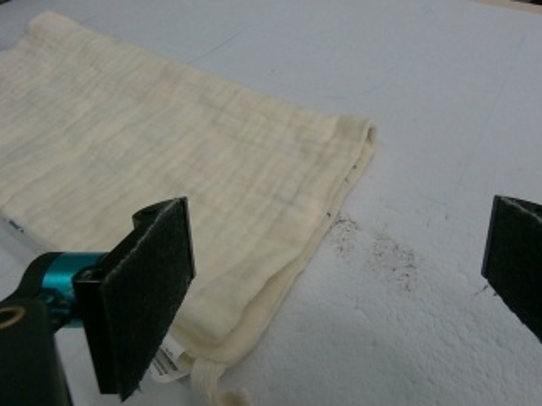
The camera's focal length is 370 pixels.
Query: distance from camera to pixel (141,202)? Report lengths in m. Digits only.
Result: 0.193
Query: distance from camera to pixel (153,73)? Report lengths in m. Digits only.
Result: 0.277
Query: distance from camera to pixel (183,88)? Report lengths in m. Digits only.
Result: 0.260
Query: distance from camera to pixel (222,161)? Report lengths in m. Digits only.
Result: 0.207
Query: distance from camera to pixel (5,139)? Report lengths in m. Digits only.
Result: 0.239
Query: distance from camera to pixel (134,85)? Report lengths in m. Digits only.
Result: 0.268
